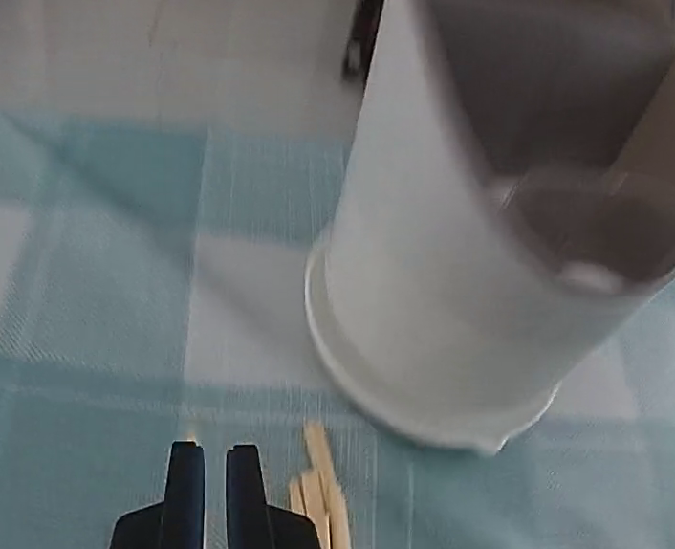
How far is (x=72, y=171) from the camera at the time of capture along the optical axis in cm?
25.6

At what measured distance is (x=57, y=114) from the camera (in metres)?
0.28

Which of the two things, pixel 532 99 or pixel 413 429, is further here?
pixel 413 429

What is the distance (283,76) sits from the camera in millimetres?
1055

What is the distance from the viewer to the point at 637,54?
6.82 inches

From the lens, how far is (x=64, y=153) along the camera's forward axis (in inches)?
10.29

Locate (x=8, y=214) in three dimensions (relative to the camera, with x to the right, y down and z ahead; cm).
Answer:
(-14.4, -2.9, 23.1)

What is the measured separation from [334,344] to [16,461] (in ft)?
0.40

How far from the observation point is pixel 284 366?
225 millimetres

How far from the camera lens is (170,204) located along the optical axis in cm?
25.9

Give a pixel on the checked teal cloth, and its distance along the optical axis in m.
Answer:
(39, 393), 0.188 m

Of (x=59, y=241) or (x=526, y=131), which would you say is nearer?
(x=526, y=131)

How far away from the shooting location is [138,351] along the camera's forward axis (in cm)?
21.1

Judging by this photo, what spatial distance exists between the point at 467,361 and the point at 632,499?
12.8 centimetres

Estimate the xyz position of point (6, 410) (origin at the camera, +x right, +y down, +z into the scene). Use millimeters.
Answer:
(-116, 48, 181)

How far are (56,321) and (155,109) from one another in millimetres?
788

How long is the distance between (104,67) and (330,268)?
36.29 inches

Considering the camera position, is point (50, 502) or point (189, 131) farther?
point (189, 131)
